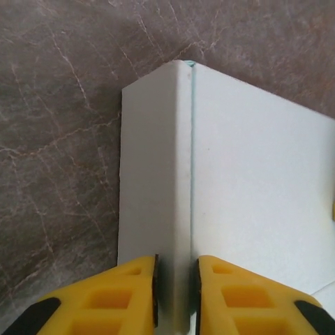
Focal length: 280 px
Measured left/right from the fingertips, the box located at <259, 189> sits four centimetres right.
The z-distance from the camera to the box located at <259, 189> is twelve centimetres.
